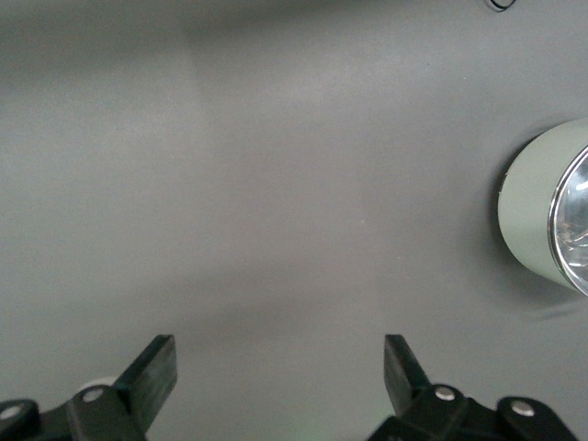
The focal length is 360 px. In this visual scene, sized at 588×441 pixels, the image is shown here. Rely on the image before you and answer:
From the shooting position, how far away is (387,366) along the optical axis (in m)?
0.148

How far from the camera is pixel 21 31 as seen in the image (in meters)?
0.500

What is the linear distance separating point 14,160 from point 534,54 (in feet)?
2.607

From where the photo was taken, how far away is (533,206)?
1.544ft

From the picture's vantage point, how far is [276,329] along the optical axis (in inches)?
23.57

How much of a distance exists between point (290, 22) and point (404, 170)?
274 mm

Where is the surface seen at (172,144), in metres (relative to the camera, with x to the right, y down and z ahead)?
(-0.187, -0.116, 0.534)

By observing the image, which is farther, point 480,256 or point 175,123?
point 480,256

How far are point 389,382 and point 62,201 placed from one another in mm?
580

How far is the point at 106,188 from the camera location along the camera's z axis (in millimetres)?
546

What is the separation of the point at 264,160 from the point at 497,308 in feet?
1.520

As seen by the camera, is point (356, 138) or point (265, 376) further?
point (265, 376)

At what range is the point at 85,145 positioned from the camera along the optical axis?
0.532 metres

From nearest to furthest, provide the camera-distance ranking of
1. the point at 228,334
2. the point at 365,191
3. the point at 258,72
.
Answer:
the point at 258,72
the point at 365,191
the point at 228,334

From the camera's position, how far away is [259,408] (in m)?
0.629

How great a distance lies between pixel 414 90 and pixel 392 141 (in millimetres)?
81

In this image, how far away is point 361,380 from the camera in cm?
62.3

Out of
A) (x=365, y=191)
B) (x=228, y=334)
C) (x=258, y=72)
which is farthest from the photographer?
(x=228, y=334)

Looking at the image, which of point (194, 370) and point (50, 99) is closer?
point (50, 99)

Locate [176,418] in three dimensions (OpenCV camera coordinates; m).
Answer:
(-0.213, 0.351, 0.629)

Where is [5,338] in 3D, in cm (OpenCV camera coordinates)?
(-48.9, 19.6, 59.1)

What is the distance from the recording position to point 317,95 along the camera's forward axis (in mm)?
525

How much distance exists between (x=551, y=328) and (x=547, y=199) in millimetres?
294
